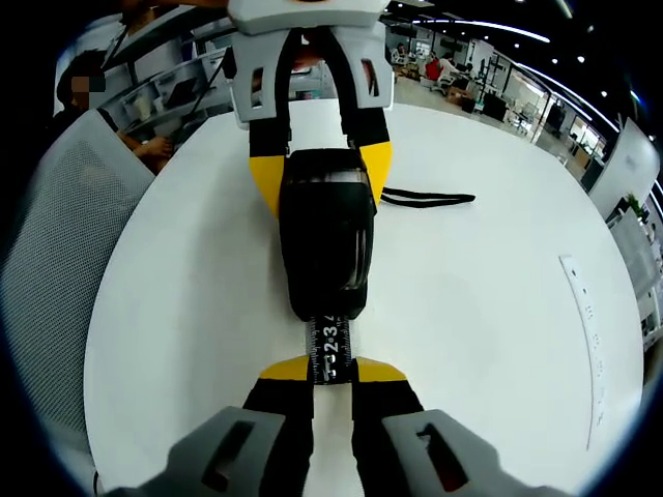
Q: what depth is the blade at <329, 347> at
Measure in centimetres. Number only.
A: 11.7
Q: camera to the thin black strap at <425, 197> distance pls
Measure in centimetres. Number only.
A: 20.1
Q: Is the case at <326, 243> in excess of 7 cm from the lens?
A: Yes.
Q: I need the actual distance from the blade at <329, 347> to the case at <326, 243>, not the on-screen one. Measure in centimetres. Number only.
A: 6.2
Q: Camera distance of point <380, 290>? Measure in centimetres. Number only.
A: 15.0
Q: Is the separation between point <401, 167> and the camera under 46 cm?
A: Yes.
